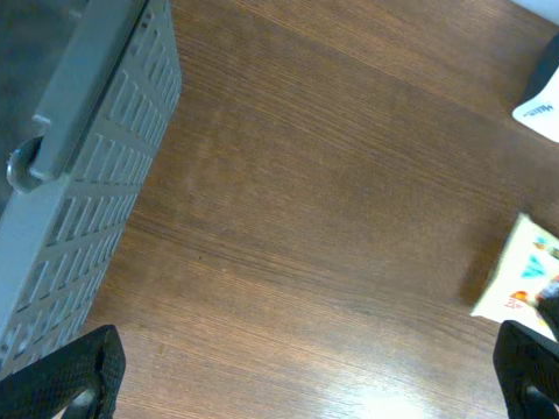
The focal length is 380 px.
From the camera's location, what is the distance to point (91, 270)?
32.3 cm

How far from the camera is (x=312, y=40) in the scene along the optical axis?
0.432 meters

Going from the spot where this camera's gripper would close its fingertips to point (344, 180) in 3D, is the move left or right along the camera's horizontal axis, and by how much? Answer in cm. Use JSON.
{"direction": "right", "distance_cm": 6.8}

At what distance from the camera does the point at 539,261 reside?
1.433 ft

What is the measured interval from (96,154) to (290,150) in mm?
246

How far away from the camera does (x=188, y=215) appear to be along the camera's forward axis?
1.394ft

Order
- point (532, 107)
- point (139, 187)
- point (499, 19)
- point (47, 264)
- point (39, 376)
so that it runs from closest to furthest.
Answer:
1. point (39, 376)
2. point (47, 264)
3. point (139, 187)
4. point (532, 107)
5. point (499, 19)

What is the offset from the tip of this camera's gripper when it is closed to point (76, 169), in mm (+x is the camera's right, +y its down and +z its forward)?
(-104, -53, 94)

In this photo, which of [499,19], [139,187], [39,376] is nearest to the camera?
[39,376]

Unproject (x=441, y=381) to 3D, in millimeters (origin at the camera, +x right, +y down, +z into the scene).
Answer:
(199, 210, 443)

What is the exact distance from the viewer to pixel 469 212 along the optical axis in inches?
17.49

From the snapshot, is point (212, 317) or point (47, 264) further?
point (212, 317)

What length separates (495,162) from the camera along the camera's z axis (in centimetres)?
44.6

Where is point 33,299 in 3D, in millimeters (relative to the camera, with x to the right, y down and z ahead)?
(-133, 49, 215)

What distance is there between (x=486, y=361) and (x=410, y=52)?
1.281ft

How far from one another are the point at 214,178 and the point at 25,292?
24.5 centimetres

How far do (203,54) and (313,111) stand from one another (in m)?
0.137

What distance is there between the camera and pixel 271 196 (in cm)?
43.0

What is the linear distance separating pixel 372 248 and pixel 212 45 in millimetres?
291

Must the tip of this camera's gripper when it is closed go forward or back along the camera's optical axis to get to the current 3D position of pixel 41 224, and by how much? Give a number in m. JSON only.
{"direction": "forward", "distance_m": 0.086}

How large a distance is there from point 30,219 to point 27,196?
0.040 feet

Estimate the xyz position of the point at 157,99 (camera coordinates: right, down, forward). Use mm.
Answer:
(-95, -87, 307)

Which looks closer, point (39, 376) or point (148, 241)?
point (39, 376)

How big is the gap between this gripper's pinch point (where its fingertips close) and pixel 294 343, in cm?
35.8

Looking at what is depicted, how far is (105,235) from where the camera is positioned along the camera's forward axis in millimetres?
323

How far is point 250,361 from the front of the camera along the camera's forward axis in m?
0.429
